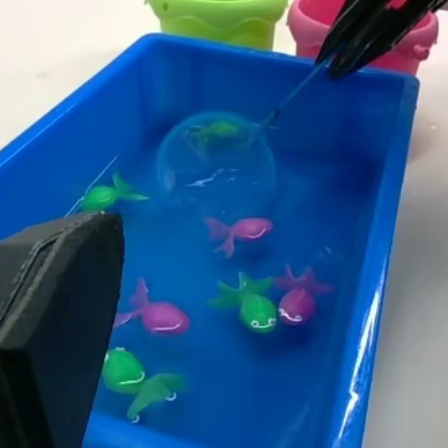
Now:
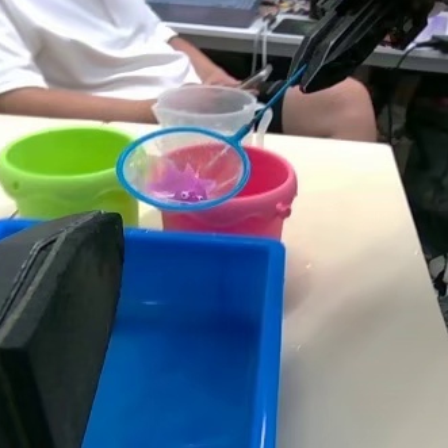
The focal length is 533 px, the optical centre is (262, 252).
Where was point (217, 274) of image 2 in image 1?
[346, 107]
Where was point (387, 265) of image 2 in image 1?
out of view
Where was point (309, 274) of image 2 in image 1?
[433, 134]
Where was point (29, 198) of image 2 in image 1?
[174, 19]
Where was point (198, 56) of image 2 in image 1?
out of view
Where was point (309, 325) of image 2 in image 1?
[427, 180]
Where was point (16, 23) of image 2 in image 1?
out of view
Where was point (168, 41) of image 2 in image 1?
out of view
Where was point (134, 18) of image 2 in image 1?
out of view
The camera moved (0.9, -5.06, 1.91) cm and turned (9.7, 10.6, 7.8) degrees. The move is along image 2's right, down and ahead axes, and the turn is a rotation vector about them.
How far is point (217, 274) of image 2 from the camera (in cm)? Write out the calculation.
Match in image 1: (346, 107)
Lens distortion: small
With the camera's turn undone = (346, 107) rotated by (-9.7, -10.6, -7.8) degrees = (232, 198)
Parallax in y = 198 - 274 = -76 px
Pixels from centre = 198 - 252 = -54 px
Depth = (focal length × move down - pixels from centre × move ahead) / parallax = (533 × (-5.06) - (-54) × 1.91) / (-76) = (-2696.98 - (-103.14)) / (-76) = -2593.84 / (-76) = 34.1 cm
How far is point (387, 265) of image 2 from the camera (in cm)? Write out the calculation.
Match in image 1: out of view, so can't triangulate
Depth ≈ 46.5 cm
